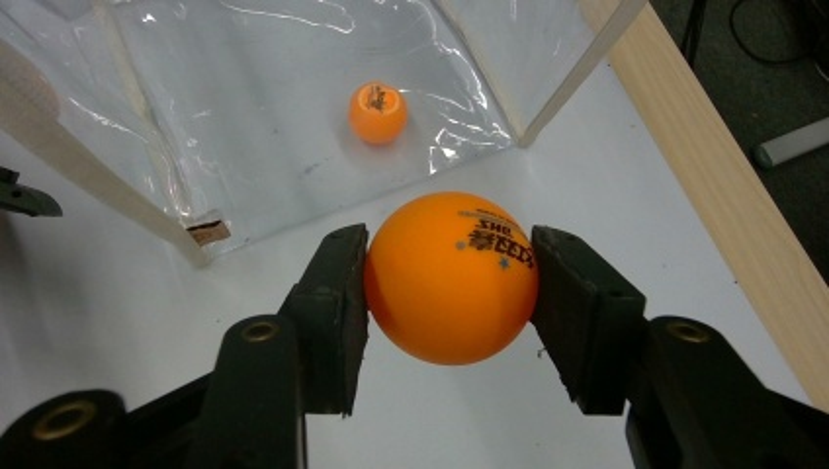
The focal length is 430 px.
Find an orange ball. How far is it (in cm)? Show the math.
Location: (378, 112)
Opposite edges: (377, 83), (377, 143)
Span in pixels = 143 - 83 = 60 px
Real span: about 3.9 cm
Depth = focal length * real span / span in pixels = 430 * 3.9 / 60 = 27.9 cm
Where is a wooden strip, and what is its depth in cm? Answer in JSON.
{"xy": [763, 255], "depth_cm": 35.1}
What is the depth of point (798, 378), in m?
0.314
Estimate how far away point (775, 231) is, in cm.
36.0
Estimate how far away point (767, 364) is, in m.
0.306
